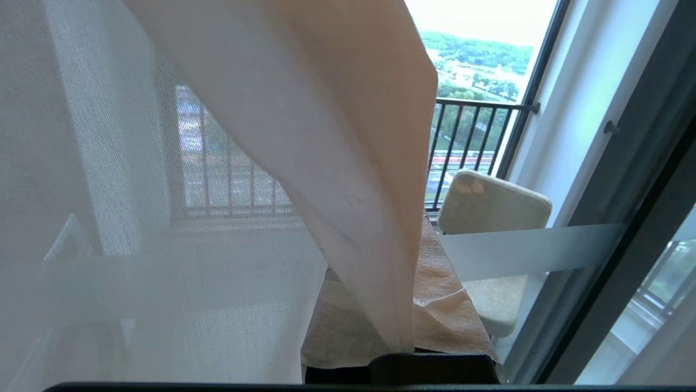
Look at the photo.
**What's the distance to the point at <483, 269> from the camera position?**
Approximately 50 centimetres.

